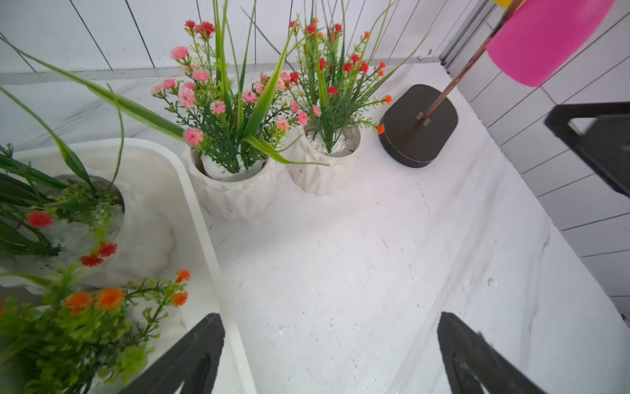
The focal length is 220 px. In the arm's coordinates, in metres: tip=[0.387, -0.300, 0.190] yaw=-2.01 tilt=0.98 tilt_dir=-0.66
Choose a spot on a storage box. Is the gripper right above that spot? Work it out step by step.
Storage box: pixel (196, 212)
Spot straight below the gripper: (278, 321)
Offset right in the picture ≈ -0.084 m
Offset up in the picture ≈ 0.075 m
Picture right, in the arm's axes = (cos(yaw), sin(yaw)) = (cos(-2.01), sin(-2.01)) = (-0.425, -0.905)
Picture up, in the arm's axes = (-sin(yaw), cos(yaw)) = (0.905, -0.425)
Move = offset right · picture right + offset up · picture up = -0.084 · (-0.425, -0.905) + 0.075 · (0.905, -0.425) = (0.104, 0.044) m
Target = tip + move = (0.387, -0.300) + (0.104, 0.044) = (0.491, -0.256) m
Distance to move = √(0.104² + 0.044²) = 0.113 m
Lined up (within 0.02 m)? 0.113 ≥ 0.02, so no
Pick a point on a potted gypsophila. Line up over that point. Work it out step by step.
Potted gypsophila: pixel (235, 194)
Spot straight below the gripper: (278, 321)
Offset right in the picture ≈ -0.057 m
Offset up in the picture ≈ 0.100 m
Picture right, in the arm's axes = (cos(yaw), sin(yaw)) = (cos(-2.01), sin(-2.01)) = (-0.425, -0.905)
Picture up, in the arm's axes = (-sin(yaw), cos(yaw)) = (0.905, -0.425)
Move = offset right · picture right + offset up · picture up = -0.057 · (-0.425, -0.905) + 0.100 · (0.905, -0.425) = (0.115, 0.009) m
Target = tip + move = (0.387, -0.300) + (0.115, 0.009) = (0.502, -0.291) m
Distance to move = √(0.115² + 0.009²) = 0.115 m
Already lined up (within 0.02 m)? 0.115 ≥ 0.02, so no
